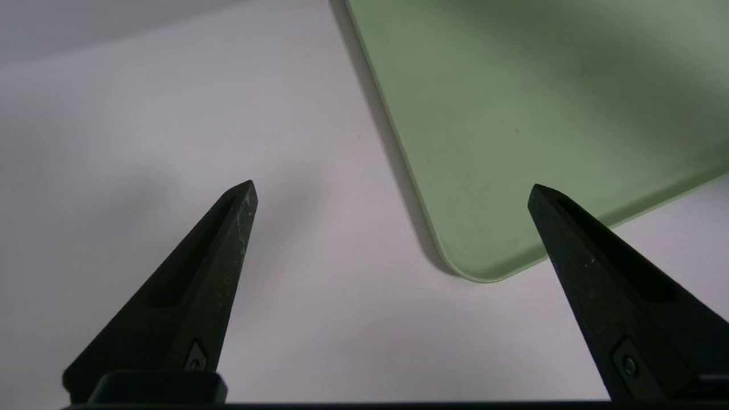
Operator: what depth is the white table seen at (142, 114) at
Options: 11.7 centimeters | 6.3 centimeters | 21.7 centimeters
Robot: 21.7 centimeters
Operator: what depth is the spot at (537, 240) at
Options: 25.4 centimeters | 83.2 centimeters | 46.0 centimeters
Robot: 25.4 centimeters
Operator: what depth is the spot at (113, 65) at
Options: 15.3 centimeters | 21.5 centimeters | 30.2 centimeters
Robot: 21.5 centimeters
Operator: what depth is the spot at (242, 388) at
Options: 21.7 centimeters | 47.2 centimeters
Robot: 21.7 centimeters
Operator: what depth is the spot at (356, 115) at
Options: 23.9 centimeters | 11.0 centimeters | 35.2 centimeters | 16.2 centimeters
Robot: 23.9 centimeters
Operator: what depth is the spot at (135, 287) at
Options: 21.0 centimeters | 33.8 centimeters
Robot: 21.0 centimeters
